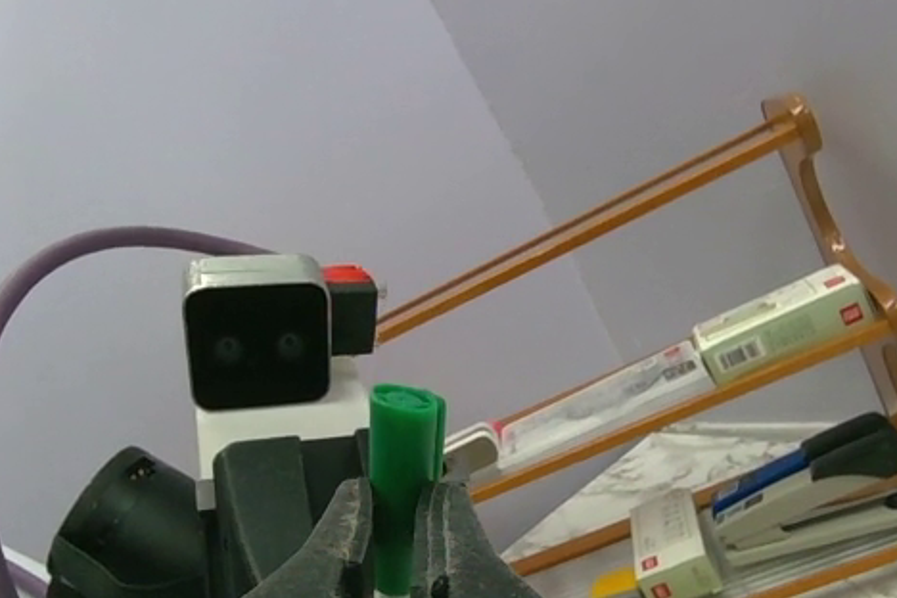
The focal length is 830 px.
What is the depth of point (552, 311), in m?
0.97
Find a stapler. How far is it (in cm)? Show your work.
Position in the image: (842, 491)
Endpoints: (797, 449), (835, 543)
Apparent size = √((835 − 797)² + (543 − 449)²) = 101 px
True size ≈ 7.2 cm
Distance from the camera = focal length × true size / apparent size = 830 × 7.2 / 101 = 59.2 cm
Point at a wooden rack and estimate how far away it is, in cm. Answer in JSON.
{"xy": [786, 137], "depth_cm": 53.7}
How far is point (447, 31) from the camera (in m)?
0.91
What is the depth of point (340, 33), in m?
0.86
